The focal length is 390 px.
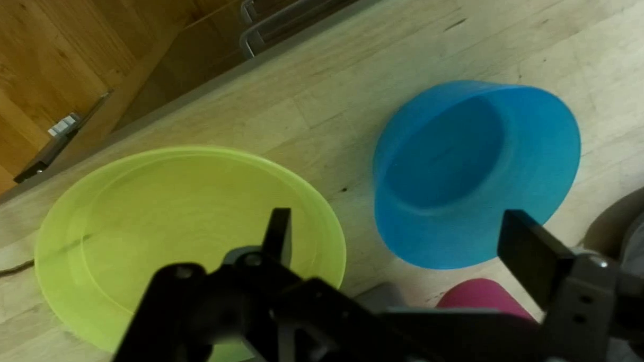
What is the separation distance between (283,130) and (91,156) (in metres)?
0.107

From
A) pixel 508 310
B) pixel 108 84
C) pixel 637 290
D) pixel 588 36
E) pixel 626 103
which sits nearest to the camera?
pixel 637 290

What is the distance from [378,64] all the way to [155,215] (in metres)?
0.162

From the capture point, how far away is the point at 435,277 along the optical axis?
32.1 centimetres

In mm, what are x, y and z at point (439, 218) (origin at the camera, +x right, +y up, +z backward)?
(82, -26, -273)

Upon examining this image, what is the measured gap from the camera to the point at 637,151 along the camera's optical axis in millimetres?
287

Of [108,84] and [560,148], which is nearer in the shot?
[560,148]

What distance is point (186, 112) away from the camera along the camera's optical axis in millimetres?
211

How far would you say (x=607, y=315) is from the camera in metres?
0.086

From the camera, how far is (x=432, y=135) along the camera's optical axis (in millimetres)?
247

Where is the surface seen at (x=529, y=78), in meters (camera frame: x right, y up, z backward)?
(0.127, 0.063, -0.239)

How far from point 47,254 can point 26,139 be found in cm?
110.5

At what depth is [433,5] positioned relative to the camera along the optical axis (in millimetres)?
205

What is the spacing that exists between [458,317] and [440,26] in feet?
0.554

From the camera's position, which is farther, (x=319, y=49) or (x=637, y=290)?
(x=319, y=49)

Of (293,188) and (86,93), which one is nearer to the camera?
(293,188)

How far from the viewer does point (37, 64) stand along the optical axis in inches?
39.15

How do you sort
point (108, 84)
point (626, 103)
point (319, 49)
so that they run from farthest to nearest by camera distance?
1. point (108, 84)
2. point (626, 103)
3. point (319, 49)

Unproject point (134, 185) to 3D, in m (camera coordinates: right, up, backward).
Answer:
(-0.109, -0.002, -0.227)

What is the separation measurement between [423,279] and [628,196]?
0.175 meters

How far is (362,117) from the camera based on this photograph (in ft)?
0.761

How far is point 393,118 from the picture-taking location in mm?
233

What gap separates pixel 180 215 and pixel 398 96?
152 millimetres
